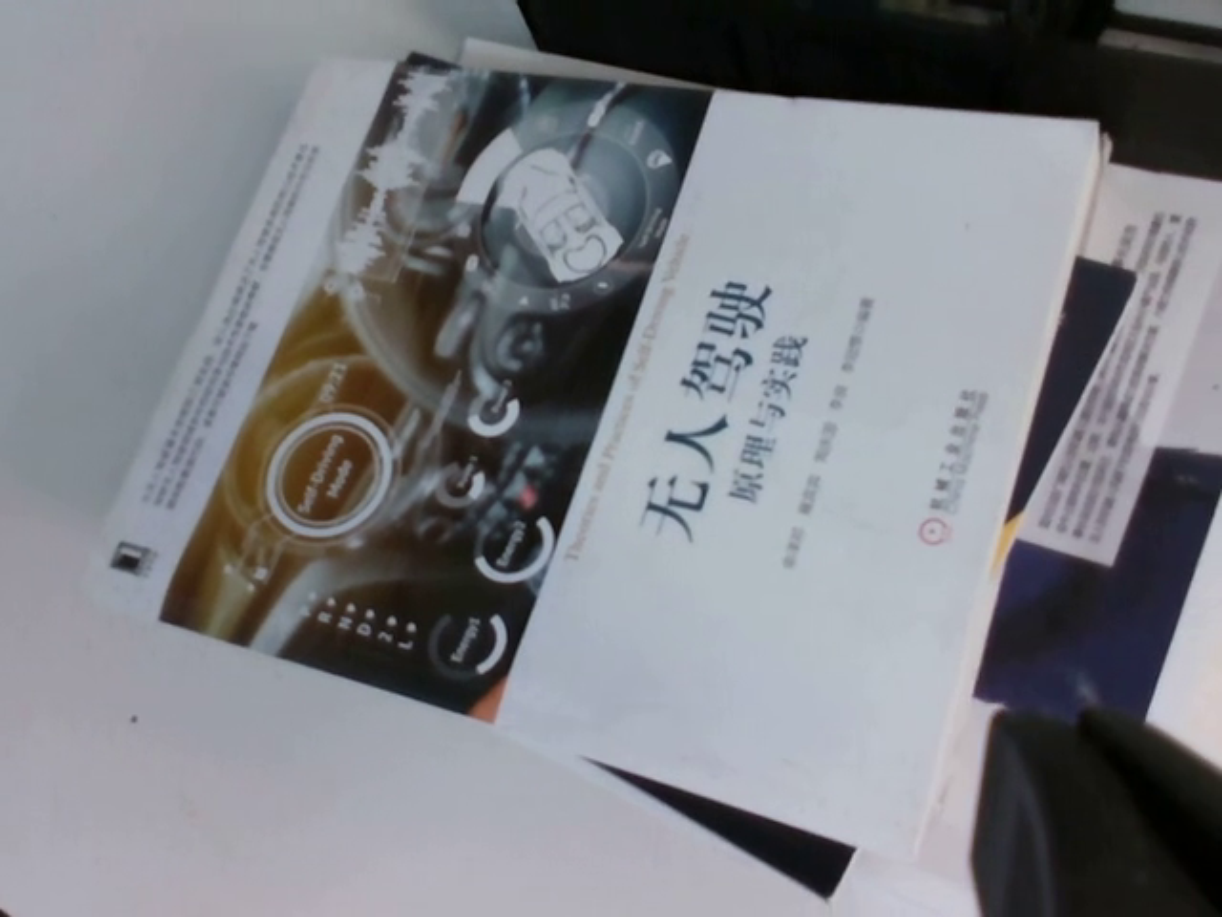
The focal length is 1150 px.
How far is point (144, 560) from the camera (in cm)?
34.1
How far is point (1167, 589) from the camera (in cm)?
30.2
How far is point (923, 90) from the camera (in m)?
0.349
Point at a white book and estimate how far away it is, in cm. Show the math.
Location: (655, 373)
Endpoints: (501, 727), (694, 91)
Apparent size = √((694 − 501)² + (727 − 91)²) = 665 px
True size ≈ 19.2 cm
Distance = focal length × true size ÷ apparent size = 1150 × 19.2 ÷ 665 = 33.2 cm
